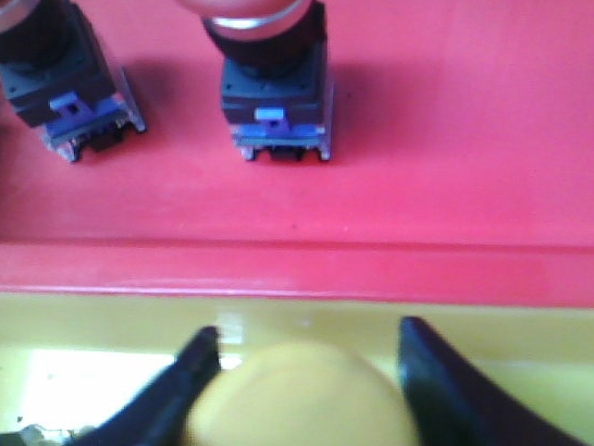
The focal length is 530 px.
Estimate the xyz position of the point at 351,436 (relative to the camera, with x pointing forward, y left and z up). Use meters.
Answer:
(0.081, -0.008, -0.032)

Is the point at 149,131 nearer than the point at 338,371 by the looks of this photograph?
No

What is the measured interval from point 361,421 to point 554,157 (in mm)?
127

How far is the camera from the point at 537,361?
152 mm

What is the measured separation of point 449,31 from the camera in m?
0.194

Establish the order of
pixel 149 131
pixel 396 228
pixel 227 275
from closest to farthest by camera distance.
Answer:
pixel 227 275
pixel 396 228
pixel 149 131

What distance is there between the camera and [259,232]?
0.575ft

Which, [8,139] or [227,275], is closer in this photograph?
[227,275]

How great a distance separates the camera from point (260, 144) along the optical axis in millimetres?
169

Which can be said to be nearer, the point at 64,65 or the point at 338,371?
the point at 338,371

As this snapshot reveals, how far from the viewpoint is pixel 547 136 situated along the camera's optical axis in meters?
0.175

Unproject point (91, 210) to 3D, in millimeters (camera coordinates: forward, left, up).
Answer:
(184, 70, 4)

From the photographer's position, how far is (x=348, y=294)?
0.135 meters

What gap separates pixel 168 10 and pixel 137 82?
3.4cm

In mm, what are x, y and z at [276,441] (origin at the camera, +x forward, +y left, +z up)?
(77, 3, -31)

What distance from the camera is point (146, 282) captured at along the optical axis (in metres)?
0.142

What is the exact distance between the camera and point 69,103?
0.535 feet

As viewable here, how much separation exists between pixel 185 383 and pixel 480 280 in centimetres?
7.8

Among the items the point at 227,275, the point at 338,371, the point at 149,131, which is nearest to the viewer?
the point at 338,371

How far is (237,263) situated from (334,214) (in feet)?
0.149

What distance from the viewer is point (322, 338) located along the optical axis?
153mm

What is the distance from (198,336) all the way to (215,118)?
105 mm

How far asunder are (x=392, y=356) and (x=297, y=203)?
0.083 metres
